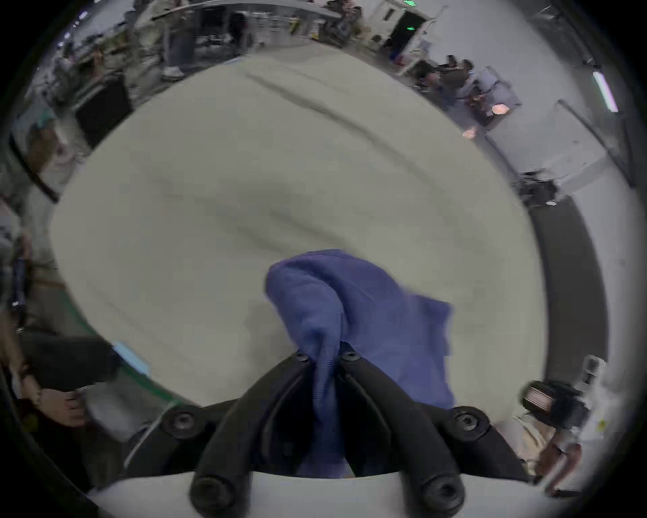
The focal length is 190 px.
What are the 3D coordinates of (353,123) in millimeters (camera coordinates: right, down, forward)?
(72, -326, 384)

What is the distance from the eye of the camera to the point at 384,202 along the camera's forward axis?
32.4 centimetres

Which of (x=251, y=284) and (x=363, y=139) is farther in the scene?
(x=363, y=139)

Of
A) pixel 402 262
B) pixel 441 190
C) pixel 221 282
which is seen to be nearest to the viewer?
pixel 221 282

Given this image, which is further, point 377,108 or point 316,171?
point 377,108

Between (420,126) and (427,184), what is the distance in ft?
1.171

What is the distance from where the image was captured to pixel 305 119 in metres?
0.336

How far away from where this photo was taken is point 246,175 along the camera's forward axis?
10.07 inches

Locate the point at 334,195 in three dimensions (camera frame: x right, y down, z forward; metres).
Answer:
(0.017, -0.102, 0.293)

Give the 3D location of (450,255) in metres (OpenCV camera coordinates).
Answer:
(0.266, -0.010, 0.347)

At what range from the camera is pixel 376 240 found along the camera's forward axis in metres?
0.291

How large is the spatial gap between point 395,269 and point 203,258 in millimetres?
276

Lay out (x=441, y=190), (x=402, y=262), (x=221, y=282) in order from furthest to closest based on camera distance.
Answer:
(x=441, y=190), (x=402, y=262), (x=221, y=282)

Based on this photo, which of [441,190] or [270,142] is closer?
[270,142]

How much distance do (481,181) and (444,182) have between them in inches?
15.97

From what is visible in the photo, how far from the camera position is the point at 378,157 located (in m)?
0.366

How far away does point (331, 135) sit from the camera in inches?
13.46

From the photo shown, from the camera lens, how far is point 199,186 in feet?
0.748

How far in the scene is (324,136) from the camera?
0.334 meters

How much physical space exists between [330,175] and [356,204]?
0.219 feet

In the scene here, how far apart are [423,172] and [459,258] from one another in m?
0.232

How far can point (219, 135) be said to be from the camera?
262 millimetres

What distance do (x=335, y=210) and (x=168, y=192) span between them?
25.7 centimetres
